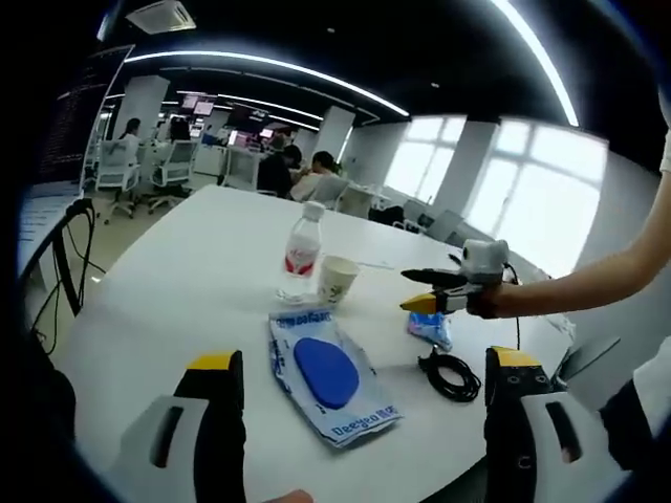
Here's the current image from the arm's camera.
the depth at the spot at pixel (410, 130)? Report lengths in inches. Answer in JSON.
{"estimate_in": 165.1}

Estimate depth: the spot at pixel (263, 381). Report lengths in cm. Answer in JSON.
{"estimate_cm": 21.8}

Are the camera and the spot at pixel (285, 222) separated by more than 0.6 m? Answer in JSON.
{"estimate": true}

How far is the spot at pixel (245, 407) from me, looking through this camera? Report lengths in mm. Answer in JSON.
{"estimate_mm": 177}

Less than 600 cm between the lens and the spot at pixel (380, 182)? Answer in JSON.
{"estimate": true}

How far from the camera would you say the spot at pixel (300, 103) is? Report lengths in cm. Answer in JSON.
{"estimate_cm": 495.6}

